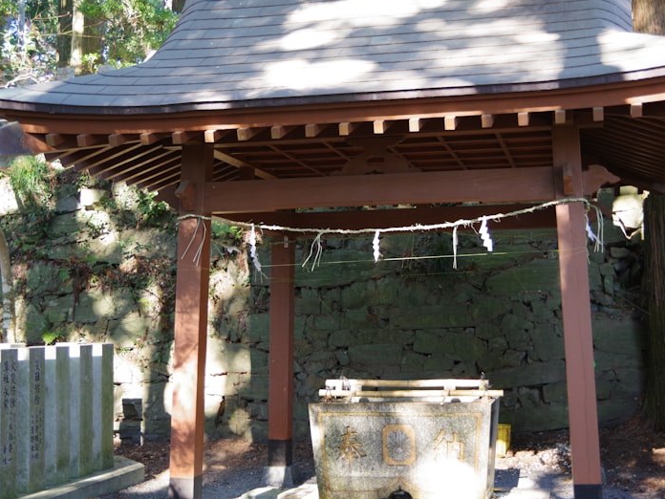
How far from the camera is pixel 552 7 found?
20.7ft

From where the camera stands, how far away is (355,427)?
6.22 meters

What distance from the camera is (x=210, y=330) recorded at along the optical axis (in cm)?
1067

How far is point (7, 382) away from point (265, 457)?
144 inches

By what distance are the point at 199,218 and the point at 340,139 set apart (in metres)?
1.29

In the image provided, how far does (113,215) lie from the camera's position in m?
11.7

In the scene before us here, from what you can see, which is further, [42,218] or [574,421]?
[42,218]

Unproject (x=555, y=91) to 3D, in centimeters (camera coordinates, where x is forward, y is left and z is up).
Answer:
(505, -145, 103)

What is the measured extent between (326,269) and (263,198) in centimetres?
435

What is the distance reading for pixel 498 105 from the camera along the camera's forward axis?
17.0ft

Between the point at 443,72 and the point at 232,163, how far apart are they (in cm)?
272

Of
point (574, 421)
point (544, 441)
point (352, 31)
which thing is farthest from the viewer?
point (544, 441)

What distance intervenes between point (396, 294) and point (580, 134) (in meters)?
4.17

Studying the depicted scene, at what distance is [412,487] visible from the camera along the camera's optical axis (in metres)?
6.13

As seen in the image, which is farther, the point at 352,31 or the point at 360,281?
the point at 360,281

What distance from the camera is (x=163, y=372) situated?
10702mm

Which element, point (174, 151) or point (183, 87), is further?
point (174, 151)

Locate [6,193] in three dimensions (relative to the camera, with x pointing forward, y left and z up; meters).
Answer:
(12.28, 5.00, 0.86)

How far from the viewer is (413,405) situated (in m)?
6.10

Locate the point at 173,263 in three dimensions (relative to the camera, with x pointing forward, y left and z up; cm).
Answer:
(1126, 226, -20)

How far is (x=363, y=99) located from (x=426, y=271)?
16.7 ft

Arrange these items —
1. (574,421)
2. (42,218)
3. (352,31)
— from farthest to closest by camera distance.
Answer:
(42,218) → (352,31) → (574,421)

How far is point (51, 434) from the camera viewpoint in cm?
745
